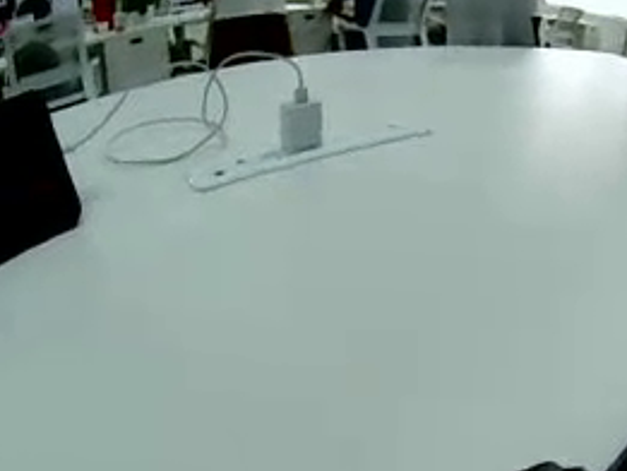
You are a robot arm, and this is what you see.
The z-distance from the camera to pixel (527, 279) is 12.8 inches.
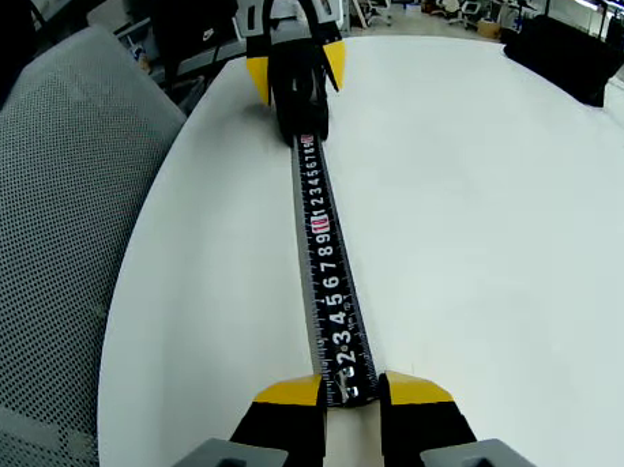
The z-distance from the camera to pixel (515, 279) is 5.3 inches.
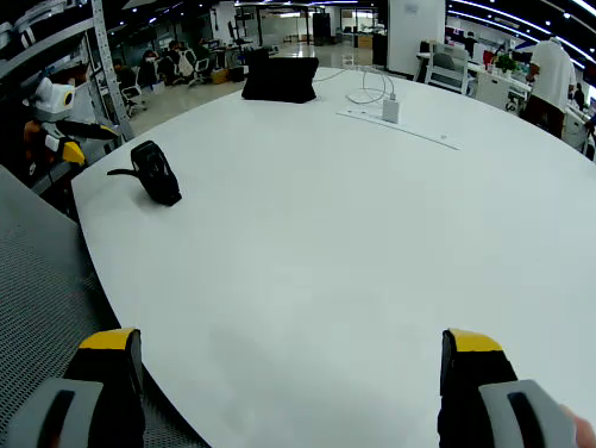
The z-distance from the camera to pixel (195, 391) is 6.4 inches.
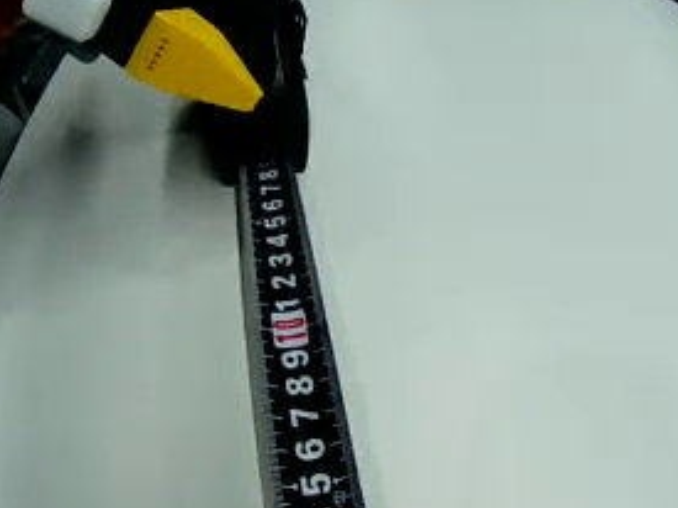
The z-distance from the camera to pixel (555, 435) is 5.4 inches.
